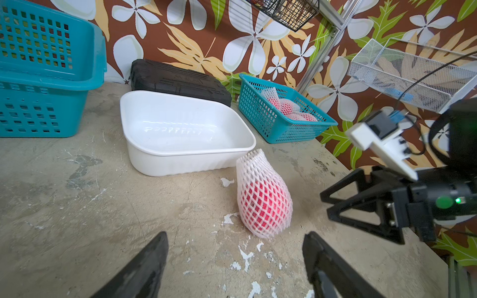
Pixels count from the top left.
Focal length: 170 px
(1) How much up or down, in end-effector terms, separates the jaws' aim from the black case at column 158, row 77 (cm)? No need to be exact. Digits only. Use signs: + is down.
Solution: -5
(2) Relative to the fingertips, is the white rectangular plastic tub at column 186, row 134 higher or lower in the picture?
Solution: higher
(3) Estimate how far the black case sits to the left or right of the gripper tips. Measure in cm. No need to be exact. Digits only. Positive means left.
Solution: 18
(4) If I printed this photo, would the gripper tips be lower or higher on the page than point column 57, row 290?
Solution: higher
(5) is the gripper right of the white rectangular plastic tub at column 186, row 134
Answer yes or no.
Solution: yes
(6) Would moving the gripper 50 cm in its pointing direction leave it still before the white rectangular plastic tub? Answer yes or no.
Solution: no
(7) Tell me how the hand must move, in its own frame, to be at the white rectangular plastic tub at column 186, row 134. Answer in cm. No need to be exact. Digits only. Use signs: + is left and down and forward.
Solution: 11, 6, 29
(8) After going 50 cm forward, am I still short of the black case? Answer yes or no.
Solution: no
